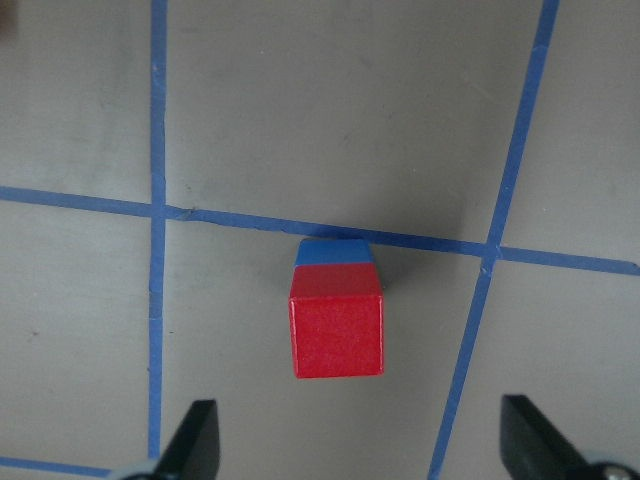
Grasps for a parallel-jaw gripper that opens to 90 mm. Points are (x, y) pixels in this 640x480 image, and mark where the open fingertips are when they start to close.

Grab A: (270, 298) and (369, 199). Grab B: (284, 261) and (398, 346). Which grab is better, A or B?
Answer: B

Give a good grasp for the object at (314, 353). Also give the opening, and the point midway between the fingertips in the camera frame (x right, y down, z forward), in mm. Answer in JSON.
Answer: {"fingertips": [[275, 312], [396, 310]], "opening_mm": 71, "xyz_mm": [8, 42, 272]}

